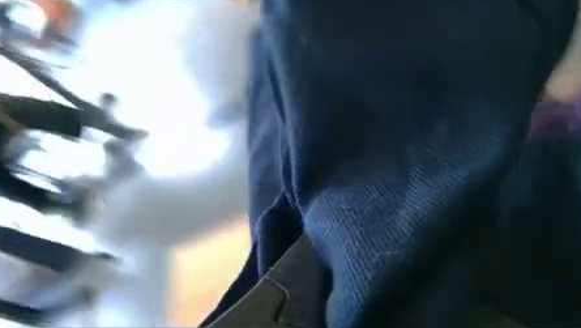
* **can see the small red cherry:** NO
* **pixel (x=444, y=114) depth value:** 84 mm
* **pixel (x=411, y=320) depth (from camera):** 62 mm
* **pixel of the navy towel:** (x=408, y=131)
